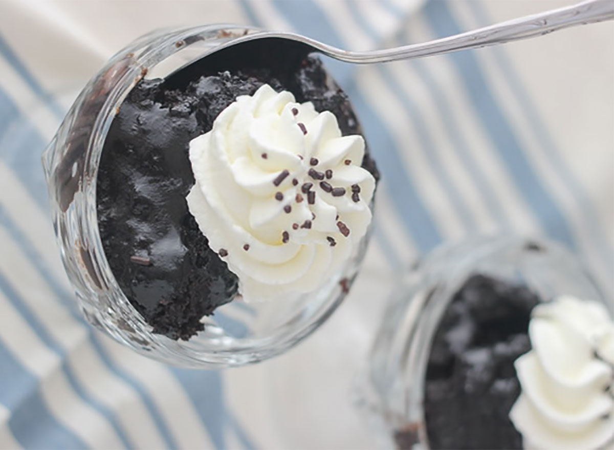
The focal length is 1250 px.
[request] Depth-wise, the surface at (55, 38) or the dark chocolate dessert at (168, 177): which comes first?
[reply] The dark chocolate dessert at (168, 177)
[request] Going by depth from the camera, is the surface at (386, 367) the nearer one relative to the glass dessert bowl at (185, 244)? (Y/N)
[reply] N
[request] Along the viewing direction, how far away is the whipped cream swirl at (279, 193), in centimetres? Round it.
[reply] 31 cm
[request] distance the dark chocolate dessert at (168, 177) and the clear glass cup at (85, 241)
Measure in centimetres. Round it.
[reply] 3 cm
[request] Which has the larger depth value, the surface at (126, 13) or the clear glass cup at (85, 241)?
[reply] The surface at (126, 13)
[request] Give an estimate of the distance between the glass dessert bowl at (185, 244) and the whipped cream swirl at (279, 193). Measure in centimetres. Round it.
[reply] 3 cm
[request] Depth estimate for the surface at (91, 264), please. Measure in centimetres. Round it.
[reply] 32 cm
